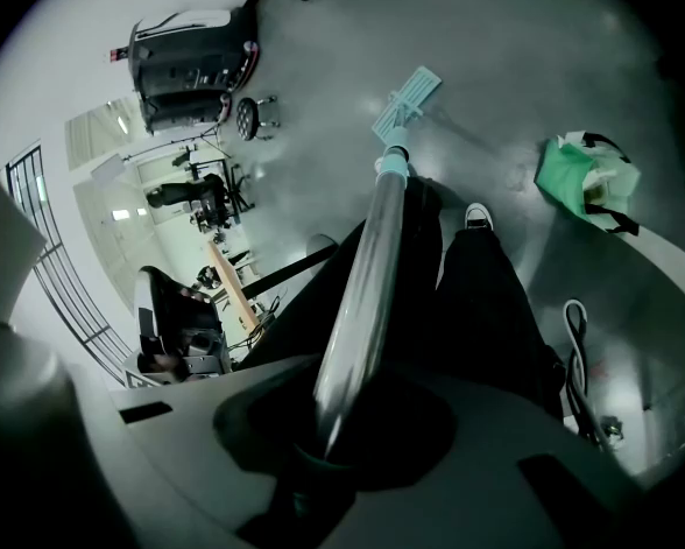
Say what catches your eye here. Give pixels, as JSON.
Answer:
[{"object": "shiny handle", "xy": [365, 286]}, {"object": "green bag", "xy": [584, 171]}]

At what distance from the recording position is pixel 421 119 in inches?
21.74

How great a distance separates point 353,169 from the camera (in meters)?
0.902

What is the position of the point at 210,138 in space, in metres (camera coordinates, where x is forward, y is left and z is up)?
(1.691, 1.841, 1.885)

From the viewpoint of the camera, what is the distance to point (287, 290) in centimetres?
281.4

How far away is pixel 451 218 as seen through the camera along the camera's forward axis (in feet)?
2.260

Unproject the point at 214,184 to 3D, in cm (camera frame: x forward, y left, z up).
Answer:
(164.4, 150.0, 104.5)

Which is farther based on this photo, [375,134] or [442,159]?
[375,134]

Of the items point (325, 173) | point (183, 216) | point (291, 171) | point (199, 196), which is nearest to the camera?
point (325, 173)

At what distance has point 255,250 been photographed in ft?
9.705

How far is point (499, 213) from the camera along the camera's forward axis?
54.1 centimetres

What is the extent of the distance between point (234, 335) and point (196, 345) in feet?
23.810

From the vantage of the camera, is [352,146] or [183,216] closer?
[352,146]

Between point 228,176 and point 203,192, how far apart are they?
39.70 inches

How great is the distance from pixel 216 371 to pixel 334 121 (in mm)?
1186

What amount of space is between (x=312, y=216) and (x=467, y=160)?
110.8 centimetres

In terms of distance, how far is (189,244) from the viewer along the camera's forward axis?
18.515 feet

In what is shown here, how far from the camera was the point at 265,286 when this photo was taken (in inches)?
38.76
